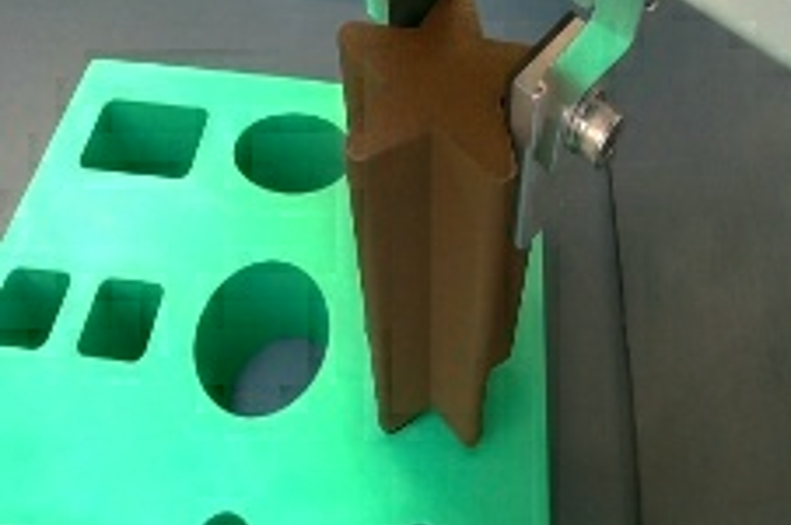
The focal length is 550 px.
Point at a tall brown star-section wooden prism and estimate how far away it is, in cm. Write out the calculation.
Location: (432, 148)
Edge pixels: (355, 215), (512, 215)
Apparent size = 512 - 355 = 157 px
Actual size ≈ 3.5 cm
Distance = focal length × actual size / apparent size = 550 × 3.5 / 157 = 12.3 cm
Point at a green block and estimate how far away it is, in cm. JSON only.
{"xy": [176, 225], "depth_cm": 23.4}
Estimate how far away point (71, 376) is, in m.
0.203
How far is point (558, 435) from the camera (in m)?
0.255
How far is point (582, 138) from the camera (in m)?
0.104
